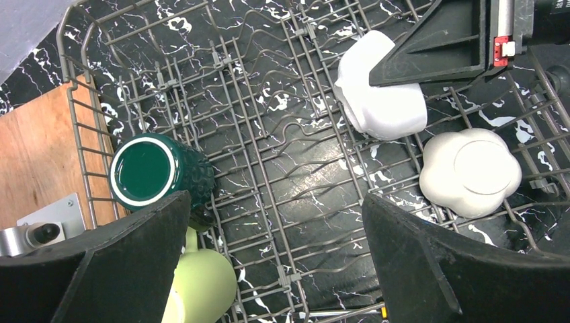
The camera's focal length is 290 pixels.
### I'm aiming for the white bowl @ [470, 176]: left or right from here?
right

### Is the dark green mug @ [159, 167] positioned less than 40 cm from the arm's fingertips?
yes

### How far in front of the tool tip does the white bowl @ [470, 176] sit along the gripper's pointing direction, ignoring sideways offset? Roughly is fine.
around 9 cm

### Estimate depth: the pale yellow-green mug @ [204, 282]. Roughly is fine.
around 27 cm

### What's the lateral misalignment of the pale yellow-green mug @ [204, 282] relative to the jaws? Roughly is fine.
left by 7 cm

